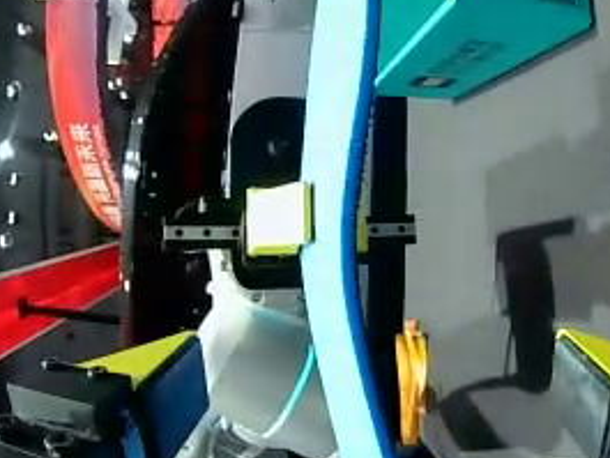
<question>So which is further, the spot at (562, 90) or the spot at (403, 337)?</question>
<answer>spot at (403, 337)</answer>
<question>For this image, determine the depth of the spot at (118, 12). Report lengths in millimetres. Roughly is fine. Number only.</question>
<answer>6319</answer>
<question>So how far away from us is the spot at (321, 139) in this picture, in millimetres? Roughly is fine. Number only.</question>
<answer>167</answer>
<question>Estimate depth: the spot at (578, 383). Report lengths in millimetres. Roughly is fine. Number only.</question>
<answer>92</answer>
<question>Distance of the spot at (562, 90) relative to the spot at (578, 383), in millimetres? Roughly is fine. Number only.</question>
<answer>414</answer>
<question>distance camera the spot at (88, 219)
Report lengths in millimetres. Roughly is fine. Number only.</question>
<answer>7030</answer>
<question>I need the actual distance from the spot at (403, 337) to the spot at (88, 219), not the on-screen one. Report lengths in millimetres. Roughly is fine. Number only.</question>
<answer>7040</answer>
